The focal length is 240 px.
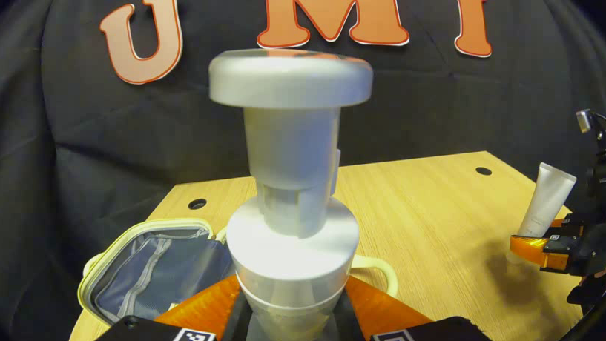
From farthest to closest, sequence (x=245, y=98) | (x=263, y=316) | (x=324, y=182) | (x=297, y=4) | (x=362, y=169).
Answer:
1. (x=362, y=169)
2. (x=297, y=4)
3. (x=263, y=316)
4. (x=324, y=182)
5. (x=245, y=98)

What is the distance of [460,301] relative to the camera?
0.863 feet

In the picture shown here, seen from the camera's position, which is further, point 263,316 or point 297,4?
point 297,4

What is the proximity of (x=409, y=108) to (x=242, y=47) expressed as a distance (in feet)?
1.57

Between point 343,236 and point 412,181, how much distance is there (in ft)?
1.88

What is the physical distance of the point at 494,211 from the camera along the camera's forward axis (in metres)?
0.44

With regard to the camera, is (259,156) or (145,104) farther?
(145,104)

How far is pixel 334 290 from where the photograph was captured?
9.1 cm

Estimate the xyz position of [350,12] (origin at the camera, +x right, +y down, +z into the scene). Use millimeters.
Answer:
(119, -432, 442)

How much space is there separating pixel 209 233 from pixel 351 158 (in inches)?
18.46

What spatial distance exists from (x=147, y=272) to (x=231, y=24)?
62.8 centimetres

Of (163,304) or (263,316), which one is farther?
(163,304)

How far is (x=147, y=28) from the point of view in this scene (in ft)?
1.31

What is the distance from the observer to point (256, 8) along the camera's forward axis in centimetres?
42.4

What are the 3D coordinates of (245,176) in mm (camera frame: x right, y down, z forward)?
(-178, 22, 723)

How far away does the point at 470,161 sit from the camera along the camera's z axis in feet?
2.17

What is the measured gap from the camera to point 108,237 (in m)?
0.67

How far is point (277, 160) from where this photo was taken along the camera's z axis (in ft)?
0.21

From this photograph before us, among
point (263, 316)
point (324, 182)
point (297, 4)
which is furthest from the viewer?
point (297, 4)

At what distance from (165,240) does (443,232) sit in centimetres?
58.2

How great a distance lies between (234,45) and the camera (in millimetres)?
478

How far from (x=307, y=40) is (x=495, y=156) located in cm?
85.1

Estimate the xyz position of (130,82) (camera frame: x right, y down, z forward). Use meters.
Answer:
(-0.469, -0.281, 0.484)
